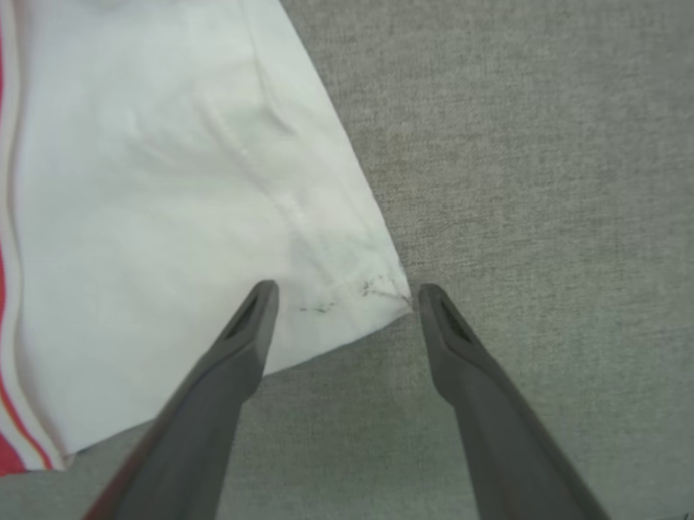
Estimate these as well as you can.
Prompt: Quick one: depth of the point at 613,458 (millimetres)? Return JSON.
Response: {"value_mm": 121}

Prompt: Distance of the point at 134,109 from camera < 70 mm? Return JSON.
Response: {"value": false}

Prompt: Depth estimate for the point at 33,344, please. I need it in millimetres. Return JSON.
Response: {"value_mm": 104}

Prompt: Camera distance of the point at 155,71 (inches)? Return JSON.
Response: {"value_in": 3.5}

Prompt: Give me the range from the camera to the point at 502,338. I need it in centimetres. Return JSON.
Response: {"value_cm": 11.0}

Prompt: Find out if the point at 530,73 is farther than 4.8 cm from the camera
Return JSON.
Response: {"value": true}

